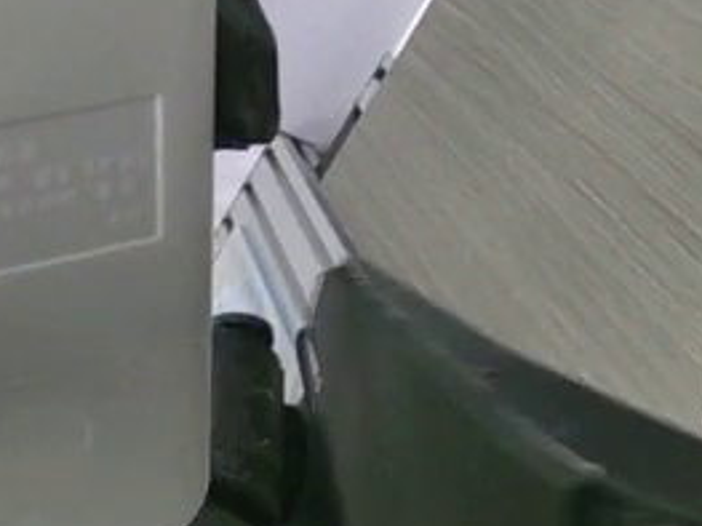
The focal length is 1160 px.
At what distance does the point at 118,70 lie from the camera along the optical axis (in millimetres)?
111

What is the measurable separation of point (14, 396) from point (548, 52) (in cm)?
48.5

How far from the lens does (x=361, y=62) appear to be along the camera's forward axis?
0.791m

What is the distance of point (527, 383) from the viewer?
105mm

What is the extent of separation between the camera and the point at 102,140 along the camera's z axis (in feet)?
0.372

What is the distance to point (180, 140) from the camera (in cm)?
11.7

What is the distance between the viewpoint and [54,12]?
10.5cm

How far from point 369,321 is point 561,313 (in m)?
0.403

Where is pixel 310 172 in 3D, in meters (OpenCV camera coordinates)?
(-0.028, -0.059, 0.763)

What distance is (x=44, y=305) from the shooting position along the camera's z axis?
12.1 cm

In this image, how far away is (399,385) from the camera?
4.61 inches

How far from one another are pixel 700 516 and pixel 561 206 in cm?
47.6

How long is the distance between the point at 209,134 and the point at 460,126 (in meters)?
0.512

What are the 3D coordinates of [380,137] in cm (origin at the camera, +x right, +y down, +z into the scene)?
(1.5, -7.3, 68.9)

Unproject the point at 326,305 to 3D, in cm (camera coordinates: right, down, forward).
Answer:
(-0.3, 0.5, 14.5)

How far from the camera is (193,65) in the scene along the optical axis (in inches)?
4.49
